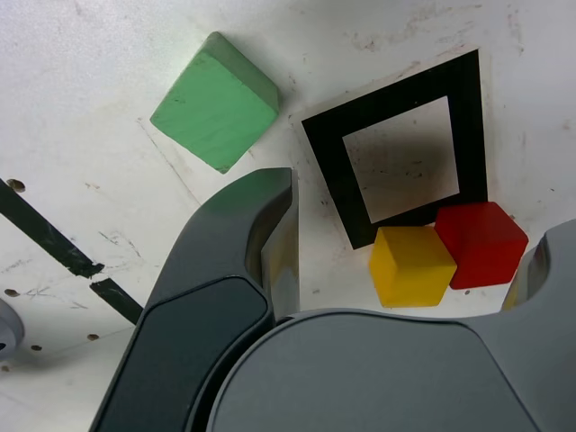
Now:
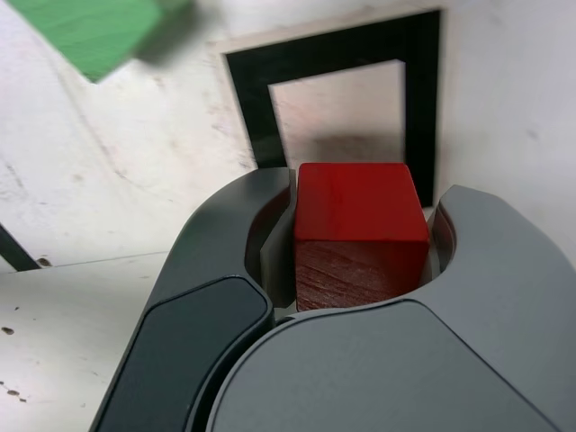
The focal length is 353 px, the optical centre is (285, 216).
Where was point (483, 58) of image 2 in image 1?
[515, 79]
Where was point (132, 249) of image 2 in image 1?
hidden
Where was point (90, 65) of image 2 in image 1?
[221, 161]
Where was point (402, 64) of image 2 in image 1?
[446, 97]
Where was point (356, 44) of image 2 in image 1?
[409, 91]
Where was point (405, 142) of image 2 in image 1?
[457, 156]
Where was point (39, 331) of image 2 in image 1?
hidden
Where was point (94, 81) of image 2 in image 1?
[223, 172]
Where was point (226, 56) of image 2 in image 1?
[302, 122]
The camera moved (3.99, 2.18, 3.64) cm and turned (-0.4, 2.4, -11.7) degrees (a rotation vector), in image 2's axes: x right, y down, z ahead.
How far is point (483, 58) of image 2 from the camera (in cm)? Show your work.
Same point in image 1: (515, 79)
Lens distortion: small
Without the rotation = (515, 79) rotated by (0.4, -2.4, 11.7) degrees = (517, 127)
Shift in y = 127 - 58 = 69 px
Pixels from centre = 127 - 216 = -89 px
Depth = (focal length * move down - pixels from centre * move ahead) / shift = (353 * 2.18 - (-89) * 3.64) / 69 = (769.54 - (-323.96)) / 69 = 1093.5 / 69 = 15.8 cm
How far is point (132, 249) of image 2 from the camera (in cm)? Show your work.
Same point in image 1: hidden, so can't triangulate
Depth by eye: about 23.4 cm
